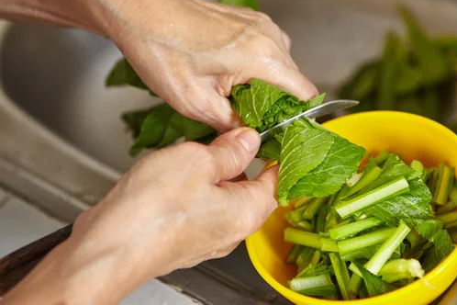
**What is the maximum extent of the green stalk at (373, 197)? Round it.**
0.04m

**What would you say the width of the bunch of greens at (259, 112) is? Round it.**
0.09m

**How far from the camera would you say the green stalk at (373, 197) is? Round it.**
0.50m

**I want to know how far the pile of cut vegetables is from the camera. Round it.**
0.51m

